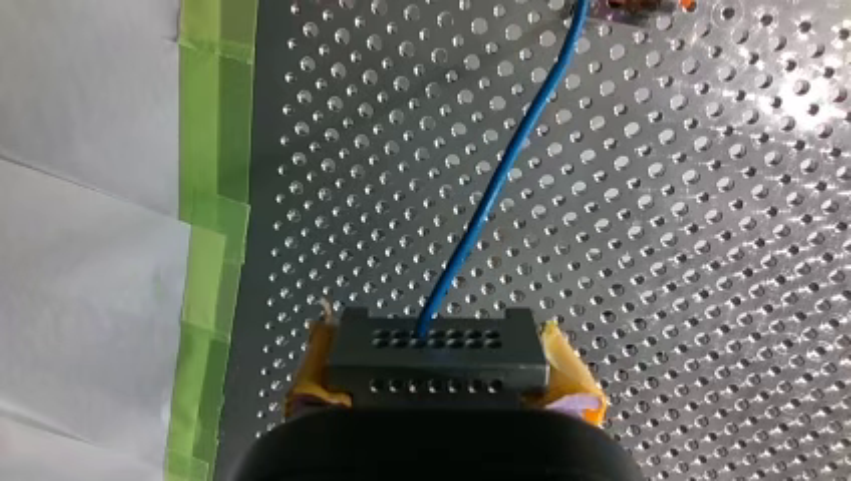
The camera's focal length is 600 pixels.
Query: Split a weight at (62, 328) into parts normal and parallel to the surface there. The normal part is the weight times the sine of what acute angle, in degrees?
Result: Approximately 85 deg
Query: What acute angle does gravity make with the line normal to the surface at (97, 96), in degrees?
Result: Approximately 1 deg
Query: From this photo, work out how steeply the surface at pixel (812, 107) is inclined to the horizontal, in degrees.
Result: Approximately 0 deg
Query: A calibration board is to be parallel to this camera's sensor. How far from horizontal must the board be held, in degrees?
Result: Approximately 22 deg
